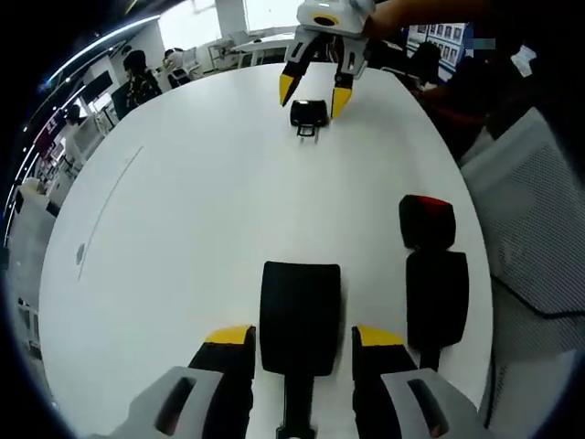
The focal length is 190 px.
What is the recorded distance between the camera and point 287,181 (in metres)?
0.191

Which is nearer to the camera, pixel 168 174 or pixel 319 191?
pixel 319 191

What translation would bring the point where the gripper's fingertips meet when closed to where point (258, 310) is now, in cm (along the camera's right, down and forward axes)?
(-3.6, 0.0, 2.1)

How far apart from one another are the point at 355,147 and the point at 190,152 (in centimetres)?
22.7

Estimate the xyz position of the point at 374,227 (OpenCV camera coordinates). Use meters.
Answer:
(0.065, -0.006, 0.164)

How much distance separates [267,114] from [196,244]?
22.2cm

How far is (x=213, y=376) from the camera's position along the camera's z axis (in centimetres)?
5.3

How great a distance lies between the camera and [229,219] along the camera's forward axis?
174mm

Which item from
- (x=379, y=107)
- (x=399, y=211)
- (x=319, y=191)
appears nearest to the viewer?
(x=399, y=211)

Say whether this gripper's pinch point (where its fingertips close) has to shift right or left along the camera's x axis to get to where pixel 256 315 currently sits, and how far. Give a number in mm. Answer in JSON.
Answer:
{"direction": "left", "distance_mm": 37}

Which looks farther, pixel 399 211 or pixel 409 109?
pixel 409 109

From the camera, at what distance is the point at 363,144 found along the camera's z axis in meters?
0.214

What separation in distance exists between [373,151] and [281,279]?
18.7 cm

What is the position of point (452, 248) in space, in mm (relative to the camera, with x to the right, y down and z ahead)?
(150, 14, 149)

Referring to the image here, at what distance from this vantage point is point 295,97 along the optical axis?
286 mm

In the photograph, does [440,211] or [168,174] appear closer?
[440,211]

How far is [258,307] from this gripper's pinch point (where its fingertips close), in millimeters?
42

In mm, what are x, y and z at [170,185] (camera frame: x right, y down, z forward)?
(-168, -63, 204)

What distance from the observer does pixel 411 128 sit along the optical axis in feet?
0.781

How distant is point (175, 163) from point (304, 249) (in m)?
0.225

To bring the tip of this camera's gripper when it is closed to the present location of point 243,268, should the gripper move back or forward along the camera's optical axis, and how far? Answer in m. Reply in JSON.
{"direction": "forward", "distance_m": 0.037}

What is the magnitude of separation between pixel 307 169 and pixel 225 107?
24.5 cm

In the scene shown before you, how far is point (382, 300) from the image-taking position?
135 mm

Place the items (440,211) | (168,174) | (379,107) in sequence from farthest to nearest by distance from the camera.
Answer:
(379,107), (168,174), (440,211)

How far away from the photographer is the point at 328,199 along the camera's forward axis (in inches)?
7.02

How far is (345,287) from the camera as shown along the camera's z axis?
142 mm

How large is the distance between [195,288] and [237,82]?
49.1 centimetres
